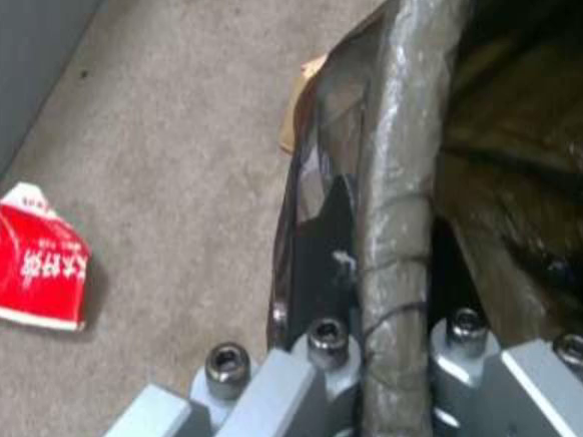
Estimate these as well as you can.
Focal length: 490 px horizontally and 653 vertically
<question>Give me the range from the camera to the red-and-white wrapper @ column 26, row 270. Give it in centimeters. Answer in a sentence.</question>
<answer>The range from the camera to the red-and-white wrapper @ column 26, row 270 is 49.8 cm.</answer>
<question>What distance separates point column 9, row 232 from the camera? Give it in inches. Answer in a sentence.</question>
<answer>The camera sees point column 9, row 232 at a depth of 19.7 in.</answer>
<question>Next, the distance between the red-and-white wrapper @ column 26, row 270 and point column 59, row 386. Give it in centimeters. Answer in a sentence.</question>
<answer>The distance from the red-and-white wrapper @ column 26, row 270 to point column 59, row 386 is 9.8 cm.</answer>
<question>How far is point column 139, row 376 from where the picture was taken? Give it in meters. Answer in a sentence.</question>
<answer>From the lens, point column 139, row 376 is about 0.472 m away.</answer>
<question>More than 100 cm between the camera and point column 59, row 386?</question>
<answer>no</answer>
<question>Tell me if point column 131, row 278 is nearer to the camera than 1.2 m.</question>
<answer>yes</answer>
